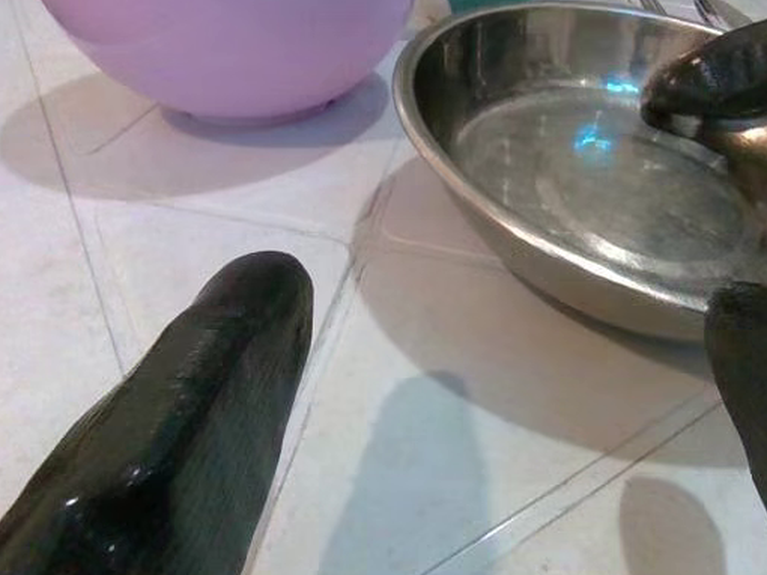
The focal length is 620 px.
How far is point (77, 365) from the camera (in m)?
0.14
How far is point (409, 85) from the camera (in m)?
0.16
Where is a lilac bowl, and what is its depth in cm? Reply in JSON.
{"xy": [233, 15], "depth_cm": 17.9}
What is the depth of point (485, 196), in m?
0.13
